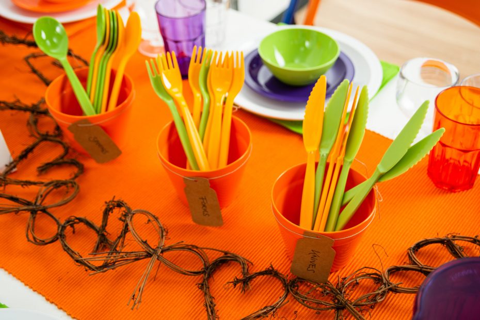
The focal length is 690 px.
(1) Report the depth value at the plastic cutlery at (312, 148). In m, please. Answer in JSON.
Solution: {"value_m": 0.771}
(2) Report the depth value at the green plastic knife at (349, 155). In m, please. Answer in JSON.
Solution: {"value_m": 0.759}
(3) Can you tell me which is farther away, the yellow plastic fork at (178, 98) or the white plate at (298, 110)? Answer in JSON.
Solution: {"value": "white plate"}
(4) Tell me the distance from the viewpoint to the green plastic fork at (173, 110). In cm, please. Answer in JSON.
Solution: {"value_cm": 84.1}
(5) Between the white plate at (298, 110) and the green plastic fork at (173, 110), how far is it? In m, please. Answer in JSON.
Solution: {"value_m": 0.224}
